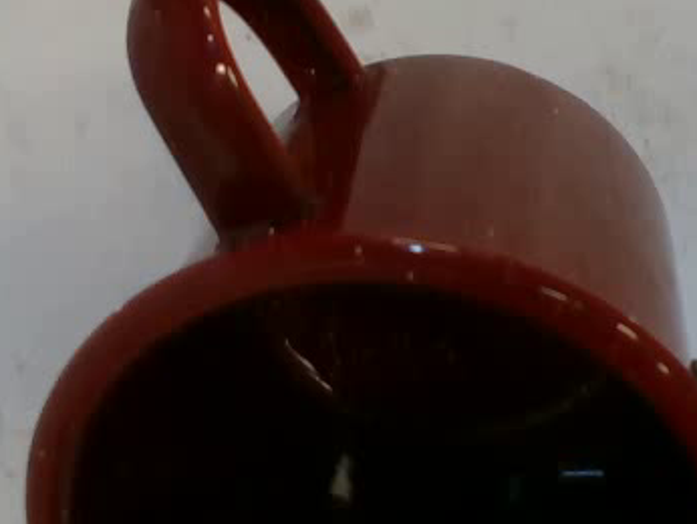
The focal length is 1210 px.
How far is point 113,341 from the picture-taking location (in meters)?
0.132

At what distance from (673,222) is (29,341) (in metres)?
0.178

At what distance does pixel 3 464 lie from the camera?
1.107ft

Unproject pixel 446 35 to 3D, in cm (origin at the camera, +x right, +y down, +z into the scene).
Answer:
(2.8, -6.5, 34.5)

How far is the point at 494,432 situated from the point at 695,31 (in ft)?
0.546

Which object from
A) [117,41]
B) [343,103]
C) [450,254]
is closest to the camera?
[450,254]

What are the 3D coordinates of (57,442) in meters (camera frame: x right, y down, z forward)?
(-0.032, 0.020, 0.139)

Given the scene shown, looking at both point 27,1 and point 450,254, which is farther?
point 27,1

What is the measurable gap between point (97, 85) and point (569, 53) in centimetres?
14.1

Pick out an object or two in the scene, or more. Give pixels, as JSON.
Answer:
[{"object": "red mug", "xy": [422, 341]}]

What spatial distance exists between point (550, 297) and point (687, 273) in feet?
0.632

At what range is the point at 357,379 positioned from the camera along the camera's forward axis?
20.5cm

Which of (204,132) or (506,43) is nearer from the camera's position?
(204,132)

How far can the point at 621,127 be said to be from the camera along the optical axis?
32.1cm

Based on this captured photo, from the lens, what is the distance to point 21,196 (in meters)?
0.365

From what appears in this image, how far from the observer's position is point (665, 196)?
0.311 meters

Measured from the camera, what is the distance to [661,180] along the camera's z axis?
31.3cm

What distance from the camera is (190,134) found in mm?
134
